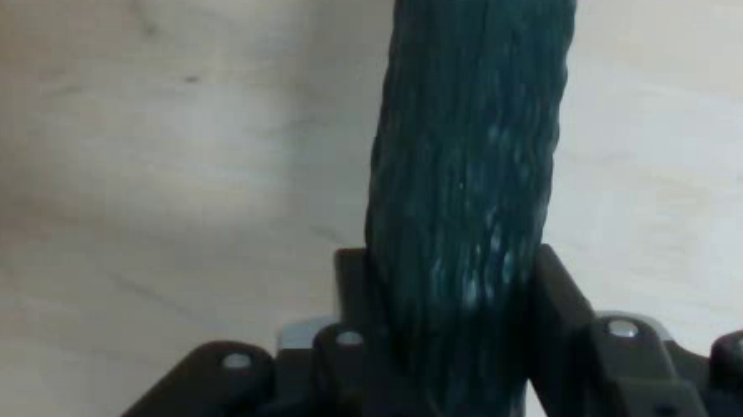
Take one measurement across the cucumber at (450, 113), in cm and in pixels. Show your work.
Actual size ≈ 3.1 cm
Edges: (380, 105), (558, 126)
Size in the image = √((558 - 380)² + (126 - 105)²) = 179 px
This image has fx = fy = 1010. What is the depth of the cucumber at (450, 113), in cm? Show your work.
Distance = focal length × actual size / size in the image = 1010 × 3.1 / 179 = 17.5 cm
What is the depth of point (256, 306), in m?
0.233
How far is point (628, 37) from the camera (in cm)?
24.0
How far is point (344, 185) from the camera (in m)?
0.236
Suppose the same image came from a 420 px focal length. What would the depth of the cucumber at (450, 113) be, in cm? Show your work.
Distance = focal length × actual size / size in the image = 420 × 3.1 / 179 = 7.3 cm
